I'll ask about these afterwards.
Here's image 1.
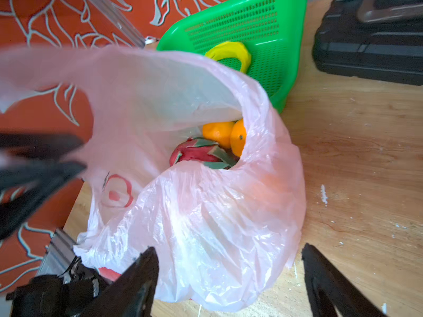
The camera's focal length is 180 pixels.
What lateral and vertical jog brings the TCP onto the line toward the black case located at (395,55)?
right: 22.9 cm; up: 9.1 cm

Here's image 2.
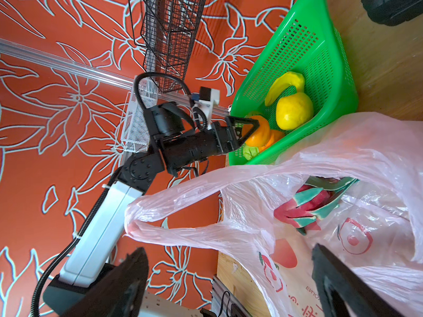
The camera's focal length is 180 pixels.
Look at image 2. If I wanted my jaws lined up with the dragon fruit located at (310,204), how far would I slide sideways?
right: 13.4 cm

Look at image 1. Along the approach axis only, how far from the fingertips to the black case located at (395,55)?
approx. 21.1 cm

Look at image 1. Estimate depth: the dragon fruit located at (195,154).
approx. 32.5 cm

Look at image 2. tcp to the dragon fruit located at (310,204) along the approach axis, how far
approx. 16.3 cm

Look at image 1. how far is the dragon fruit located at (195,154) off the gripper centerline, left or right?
left: 6.1 cm

